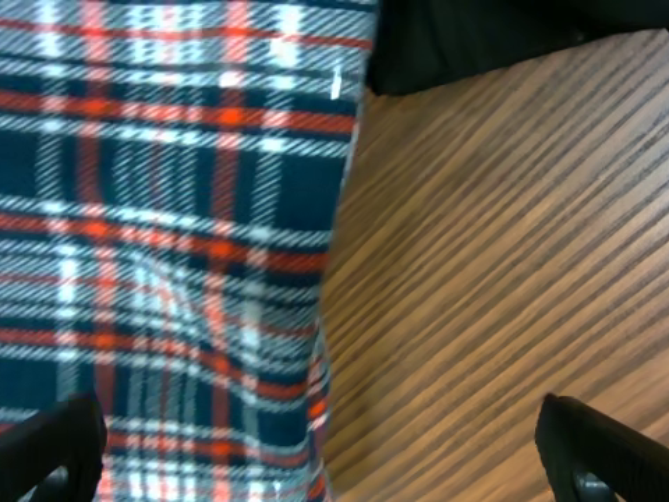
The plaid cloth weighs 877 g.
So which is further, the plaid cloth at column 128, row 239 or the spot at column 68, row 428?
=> plaid cloth at column 128, row 239
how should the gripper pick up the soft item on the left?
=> pinch a raised fold gently
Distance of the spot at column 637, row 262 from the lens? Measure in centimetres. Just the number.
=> 15.9
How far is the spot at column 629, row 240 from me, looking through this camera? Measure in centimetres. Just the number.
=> 15.7
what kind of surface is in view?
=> It's a brown surface with a striped wood grain.
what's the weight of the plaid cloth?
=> The plaid cloth weighs 877 g.
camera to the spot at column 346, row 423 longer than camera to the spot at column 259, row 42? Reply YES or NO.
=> YES
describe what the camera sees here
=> A plaid cloth in dark blue, white and red fills the left side, with a black item at the top and dark gripper tips at the bottom corners, over a brown wood-grain surface.
